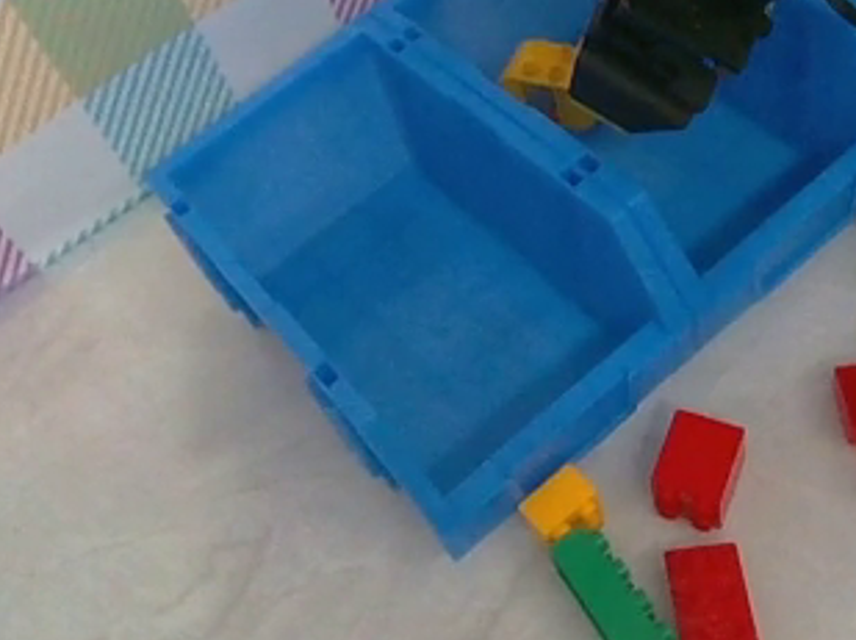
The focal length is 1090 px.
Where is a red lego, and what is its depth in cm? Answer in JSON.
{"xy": [705, 450], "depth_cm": 48.6}
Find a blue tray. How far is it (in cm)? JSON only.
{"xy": [483, 278], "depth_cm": 60.8}
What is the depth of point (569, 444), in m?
0.505
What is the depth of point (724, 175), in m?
0.604
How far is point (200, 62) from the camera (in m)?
0.707
